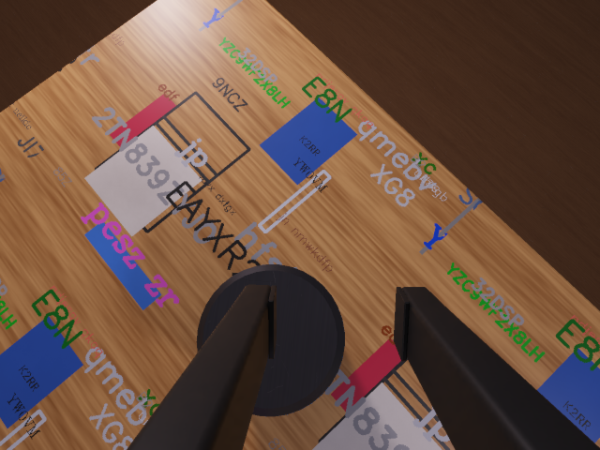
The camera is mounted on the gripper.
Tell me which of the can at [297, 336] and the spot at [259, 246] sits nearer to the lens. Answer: The can at [297, 336], I think.
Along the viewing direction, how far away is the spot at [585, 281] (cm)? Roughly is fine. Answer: 111 cm, roughly.
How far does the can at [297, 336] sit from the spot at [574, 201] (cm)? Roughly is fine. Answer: About 115 cm, straight-line.
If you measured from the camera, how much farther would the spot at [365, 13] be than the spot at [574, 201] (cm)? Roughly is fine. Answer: by 18 cm
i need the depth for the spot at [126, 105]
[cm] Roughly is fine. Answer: It's roughly 40 cm from the lens.
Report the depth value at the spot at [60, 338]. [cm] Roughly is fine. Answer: I'd say 35 cm.
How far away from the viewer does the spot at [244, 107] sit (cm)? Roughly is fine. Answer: It's 40 cm away.
